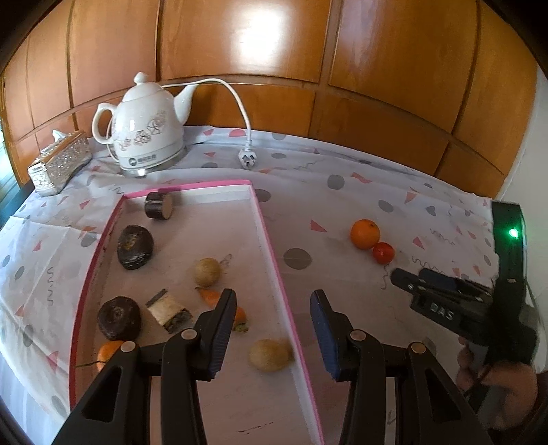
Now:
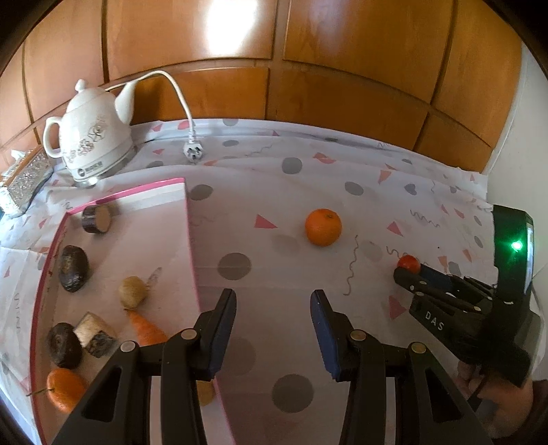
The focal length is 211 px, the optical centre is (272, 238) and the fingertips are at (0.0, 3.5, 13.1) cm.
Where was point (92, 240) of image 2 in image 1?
[151, 225]
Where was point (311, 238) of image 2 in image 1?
[355, 242]
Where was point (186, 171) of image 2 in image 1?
[245, 175]
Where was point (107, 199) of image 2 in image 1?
[171, 189]
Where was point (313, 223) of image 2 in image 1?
[358, 230]
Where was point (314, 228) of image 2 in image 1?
[359, 234]
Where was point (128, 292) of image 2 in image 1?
[207, 270]
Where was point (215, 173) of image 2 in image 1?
[271, 180]
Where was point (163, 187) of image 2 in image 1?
[230, 186]
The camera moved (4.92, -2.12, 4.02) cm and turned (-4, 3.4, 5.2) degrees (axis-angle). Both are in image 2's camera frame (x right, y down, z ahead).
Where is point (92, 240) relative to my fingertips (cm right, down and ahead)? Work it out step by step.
In image 1: (151, 225)
Lens distortion: too large to triangulate
Estimated depth ~ 18.5 cm
Right of the camera ~ -21.7 cm
Down from the camera ~ 0.3 cm
From the fingertips = (right, down, depth) - fingertips = (-21.7, 0.3, 18.5) - (0.0, 3.5, 13.1) = (-21.7, -3.2, 5.4) cm
Is that point where the fingertips would close? no
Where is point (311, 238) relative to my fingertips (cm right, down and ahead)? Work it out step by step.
In image 1: (355, 242)
Lens distortion: too large to triangulate
Estimated depth ~ 21.2 cm
Right of the camera = (x - centre x) * depth / focal length = (311 - 272) * 21.2 / 211 = 3.9 cm
Down from the camera = (y - centre y) * depth / focal length = (238 - 238) * 21.2 / 211 = 0.0 cm
From the fingertips = (right, down, depth) - fingertips = (3.9, 0.0, 21.2) - (0.0, 3.5, 13.1) = (3.9, -3.5, 8.1) cm
Is that point where the fingertips would close? no
